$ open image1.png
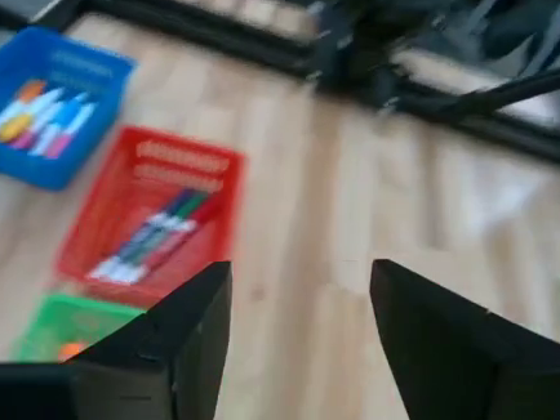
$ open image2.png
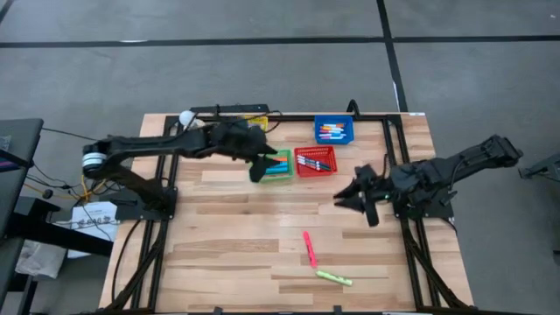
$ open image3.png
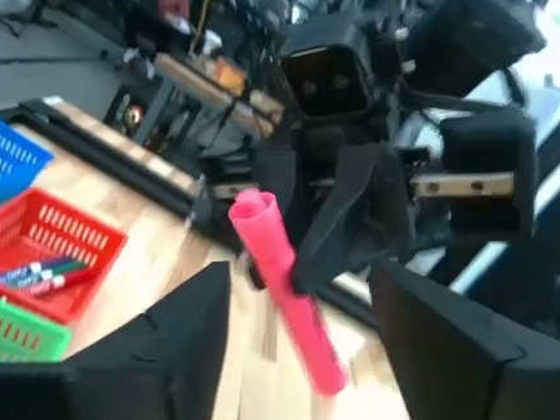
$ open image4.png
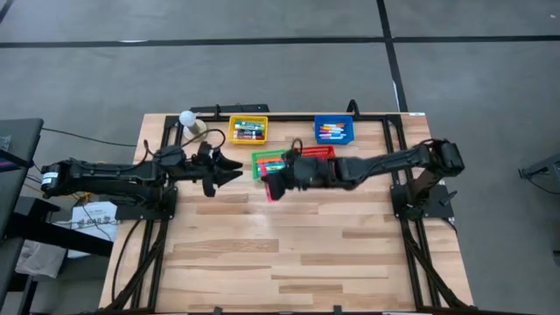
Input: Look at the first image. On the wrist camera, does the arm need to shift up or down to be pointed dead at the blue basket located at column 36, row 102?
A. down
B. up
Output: B
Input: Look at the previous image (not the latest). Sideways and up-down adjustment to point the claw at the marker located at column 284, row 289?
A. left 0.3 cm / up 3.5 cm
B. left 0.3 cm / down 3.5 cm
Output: B
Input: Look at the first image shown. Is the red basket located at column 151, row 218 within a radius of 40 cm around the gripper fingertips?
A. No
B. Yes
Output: B
